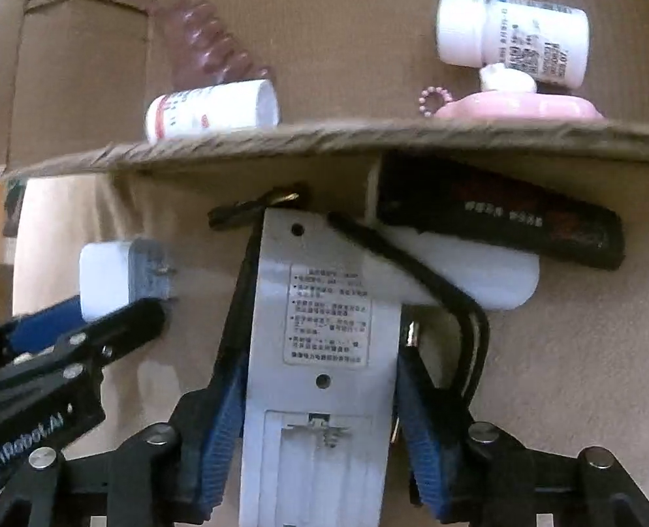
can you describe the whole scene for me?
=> a black gripper with blue pads is around a flat white device with a printed label, over brown cardboard. a white cube-shaped plug, a long black item and a white rounded object are nearby. past a cardboard edge there are two white bottles with labels, a pink item with a beaded loop and a bumpy translucent object.
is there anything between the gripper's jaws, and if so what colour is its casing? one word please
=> white
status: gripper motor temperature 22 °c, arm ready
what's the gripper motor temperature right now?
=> it's 22 °c
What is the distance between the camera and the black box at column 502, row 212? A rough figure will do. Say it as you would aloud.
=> Ten centimetres
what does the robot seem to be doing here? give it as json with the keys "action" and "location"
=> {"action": "picking up or placing an item", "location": "cardboard box"}
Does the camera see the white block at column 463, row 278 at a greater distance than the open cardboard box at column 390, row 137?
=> Yes
